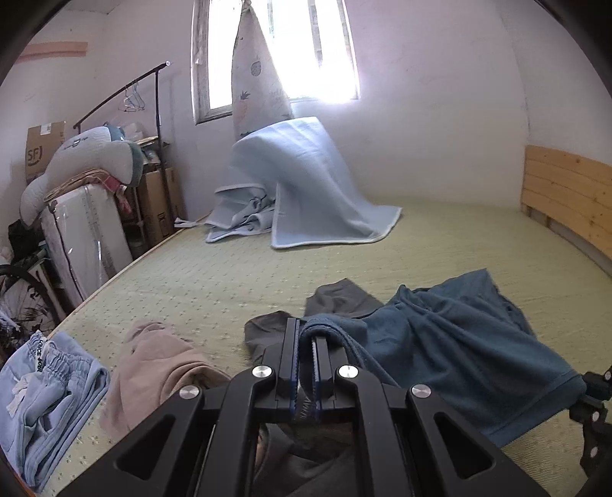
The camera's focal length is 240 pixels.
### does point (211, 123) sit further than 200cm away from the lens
no

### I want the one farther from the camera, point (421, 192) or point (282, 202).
point (421, 192)

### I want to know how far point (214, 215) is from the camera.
roughly 91.5cm

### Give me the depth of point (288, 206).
roughly 84.3cm

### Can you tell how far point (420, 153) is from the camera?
roughly 100.9cm

